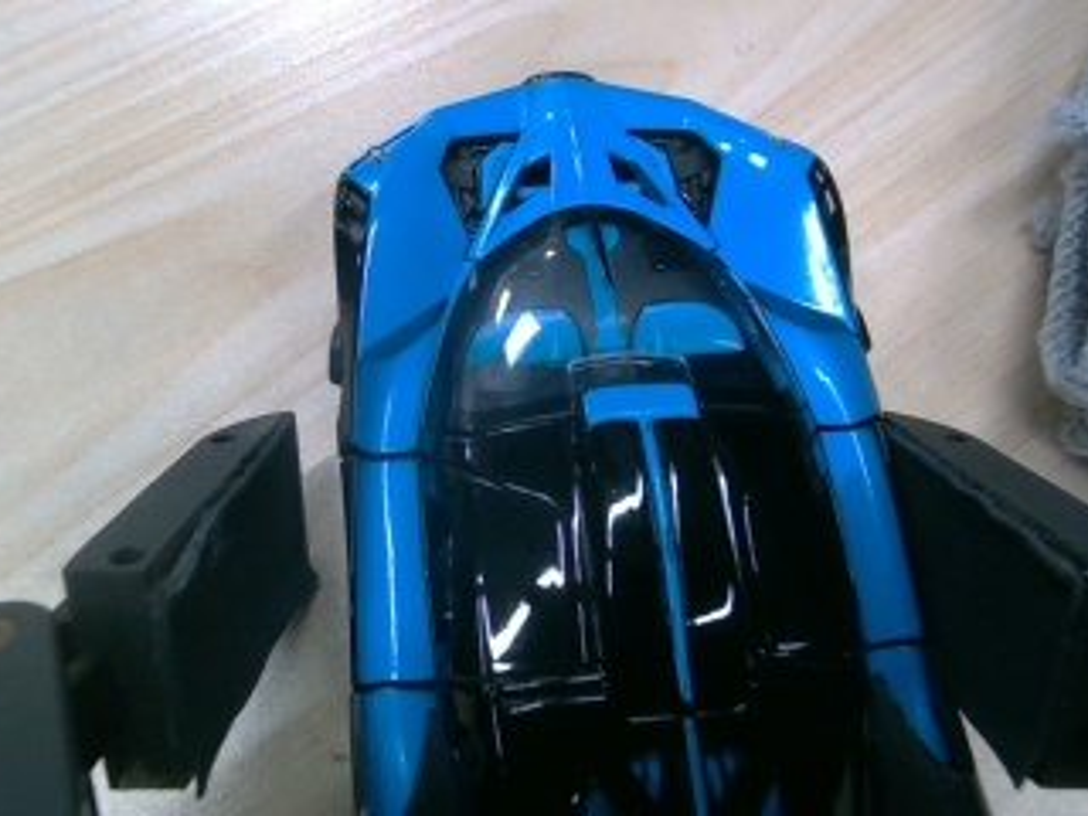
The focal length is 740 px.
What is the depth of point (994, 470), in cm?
7.3
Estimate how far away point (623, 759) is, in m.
0.061
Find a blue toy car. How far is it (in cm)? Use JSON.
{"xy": [637, 589], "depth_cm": 6.5}
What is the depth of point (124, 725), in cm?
6.3
